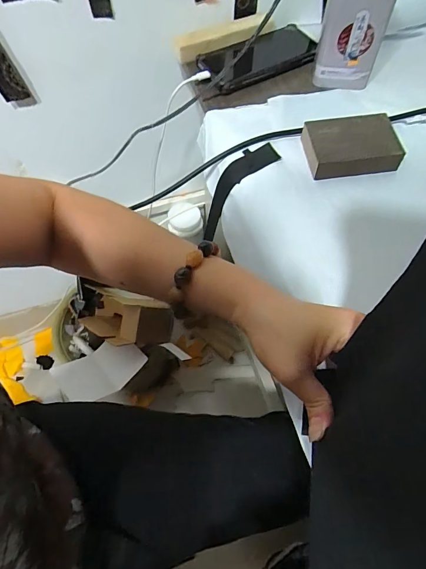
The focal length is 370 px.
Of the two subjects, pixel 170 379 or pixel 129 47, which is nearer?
pixel 129 47

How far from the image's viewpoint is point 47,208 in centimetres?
31.6

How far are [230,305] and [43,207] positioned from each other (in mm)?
178

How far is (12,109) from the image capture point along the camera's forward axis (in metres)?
0.558

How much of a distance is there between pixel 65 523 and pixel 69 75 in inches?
22.04

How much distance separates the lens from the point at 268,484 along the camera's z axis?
429 mm

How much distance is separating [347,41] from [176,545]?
628 mm

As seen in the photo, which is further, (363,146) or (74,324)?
(74,324)

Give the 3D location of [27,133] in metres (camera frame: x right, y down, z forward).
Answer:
(-0.297, -0.242, 0.594)

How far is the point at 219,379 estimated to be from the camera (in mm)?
1029

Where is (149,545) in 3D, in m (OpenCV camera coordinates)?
(-0.072, 0.293, 0.415)

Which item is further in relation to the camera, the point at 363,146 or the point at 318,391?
the point at 363,146

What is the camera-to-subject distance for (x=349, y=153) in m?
0.403

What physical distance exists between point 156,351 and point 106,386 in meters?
0.299

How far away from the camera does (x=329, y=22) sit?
0.437 metres

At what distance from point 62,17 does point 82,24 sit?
0.025 m

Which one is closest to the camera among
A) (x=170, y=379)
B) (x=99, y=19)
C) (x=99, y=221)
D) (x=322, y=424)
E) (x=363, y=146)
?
(x=322, y=424)

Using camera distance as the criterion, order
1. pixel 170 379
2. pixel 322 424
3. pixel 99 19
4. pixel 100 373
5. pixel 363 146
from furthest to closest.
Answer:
1. pixel 170 379
2. pixel 100 373
3. pixel 99 19
4. pixel 363 146
5. pixel 322 424

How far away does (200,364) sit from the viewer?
1.042m

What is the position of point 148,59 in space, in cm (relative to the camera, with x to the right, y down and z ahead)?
(-9.3, -32.4, 53.3)

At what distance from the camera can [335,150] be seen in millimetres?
405

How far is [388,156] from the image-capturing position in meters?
0.401

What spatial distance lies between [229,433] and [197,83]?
470 millimetres
